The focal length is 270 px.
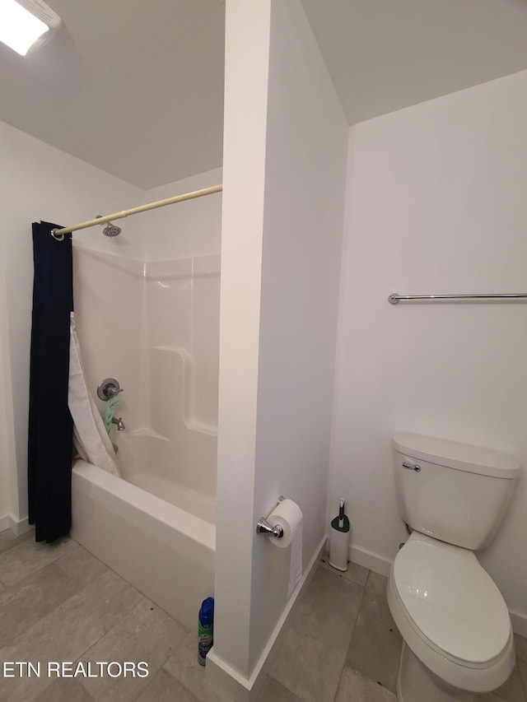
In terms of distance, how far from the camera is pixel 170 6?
2.75 feet

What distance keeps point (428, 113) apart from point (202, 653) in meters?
2.34

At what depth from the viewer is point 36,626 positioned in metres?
1.12

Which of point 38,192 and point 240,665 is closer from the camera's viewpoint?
point 240,665

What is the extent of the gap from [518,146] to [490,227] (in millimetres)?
295

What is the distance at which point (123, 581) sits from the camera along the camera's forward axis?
1.33m

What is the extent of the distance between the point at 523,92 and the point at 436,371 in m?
1.11

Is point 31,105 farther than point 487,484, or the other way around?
point 31,105

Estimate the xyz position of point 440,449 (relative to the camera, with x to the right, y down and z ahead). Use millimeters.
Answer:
(743, 416, 1128)

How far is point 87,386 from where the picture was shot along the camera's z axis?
1762mm

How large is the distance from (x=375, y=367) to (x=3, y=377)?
6.57 feet

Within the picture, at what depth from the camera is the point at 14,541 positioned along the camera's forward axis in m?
1.52

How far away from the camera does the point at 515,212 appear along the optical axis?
3.45 ft

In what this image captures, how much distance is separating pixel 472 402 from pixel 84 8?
6.55ft

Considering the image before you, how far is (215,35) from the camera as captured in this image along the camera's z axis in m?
0.92

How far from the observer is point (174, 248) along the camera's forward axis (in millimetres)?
1959

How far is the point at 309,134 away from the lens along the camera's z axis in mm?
936

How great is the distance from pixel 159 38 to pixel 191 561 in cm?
193

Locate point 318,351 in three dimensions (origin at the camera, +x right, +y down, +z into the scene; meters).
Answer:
(0.25, 0.00, 1.21)

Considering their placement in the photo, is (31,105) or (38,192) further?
(38,192)

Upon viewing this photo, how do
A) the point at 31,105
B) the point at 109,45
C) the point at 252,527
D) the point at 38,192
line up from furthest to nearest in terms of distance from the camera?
the point at 38,192
the point at 31,105
the point at 109,45
the point at 252,527

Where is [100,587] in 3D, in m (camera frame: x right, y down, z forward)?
(-0.79, 1.14, 1.29)

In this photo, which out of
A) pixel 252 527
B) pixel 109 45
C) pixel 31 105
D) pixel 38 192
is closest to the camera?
pixel 252 527
